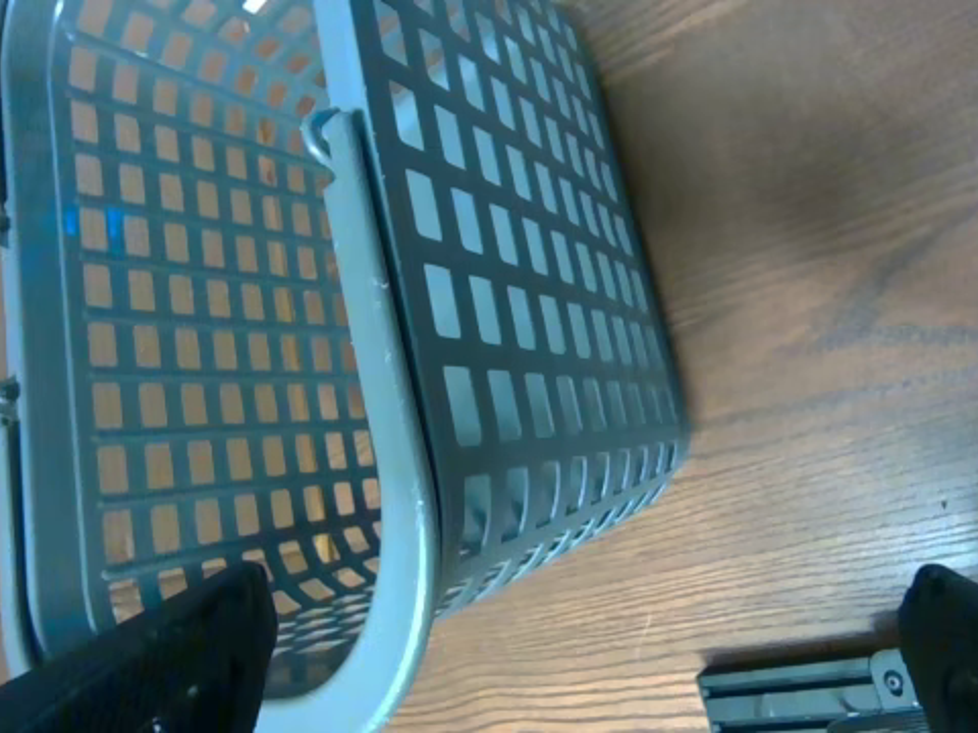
The basket near <306, 216> is on the left or the right of the end effector?
I'm going with left.

Question for the scene: gripper goes 190 millimetres ahead in its facing direction — is the basket near <306, 216> still beyond it? Yes or no?
yes

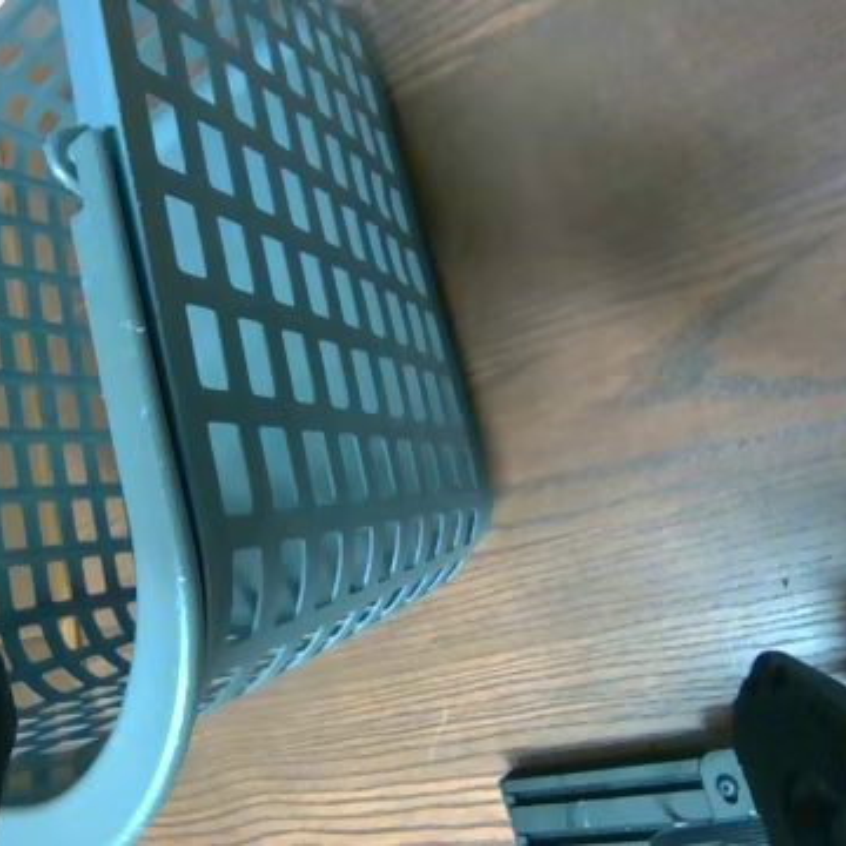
The basket near <92, 445> is on the left or the right of the end effector?
I'm going with left.

Question for the scene: gripper goes 200 millimetres ahead in its facing direction — is the basket near <92, 445> still beyond it? Yes or no?
yes

